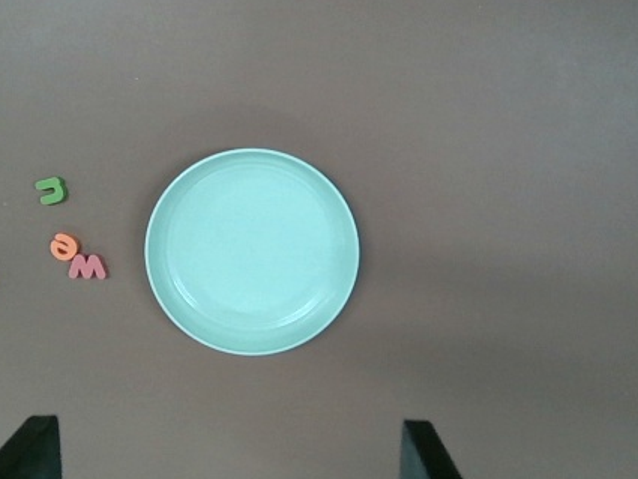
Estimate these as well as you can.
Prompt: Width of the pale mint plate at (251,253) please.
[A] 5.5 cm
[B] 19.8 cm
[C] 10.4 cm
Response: B

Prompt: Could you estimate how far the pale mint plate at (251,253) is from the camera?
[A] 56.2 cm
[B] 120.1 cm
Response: A

